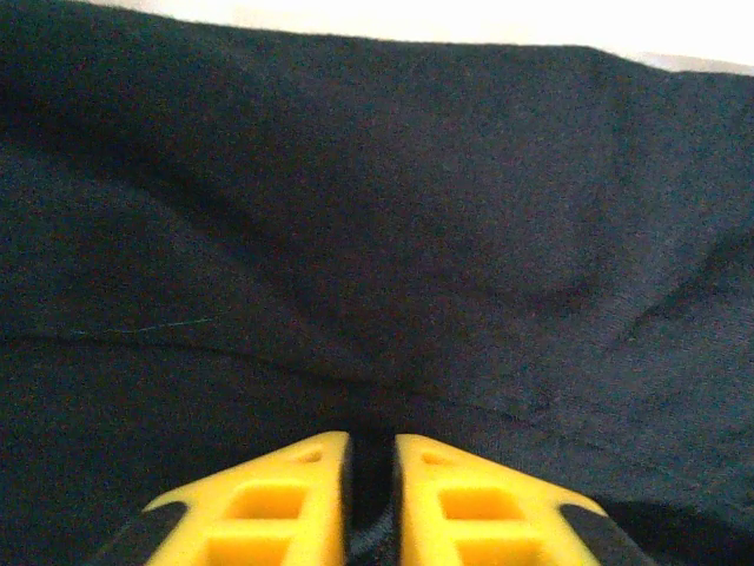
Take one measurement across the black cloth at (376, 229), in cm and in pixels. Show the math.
Real size ≈ 9.5 cm
Endpoints: (376, 41), (376, 519)
Apparent size = 519 − 41 = 478 px
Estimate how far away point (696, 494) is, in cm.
10.5
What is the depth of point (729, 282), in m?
0.103
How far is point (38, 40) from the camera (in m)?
0.071
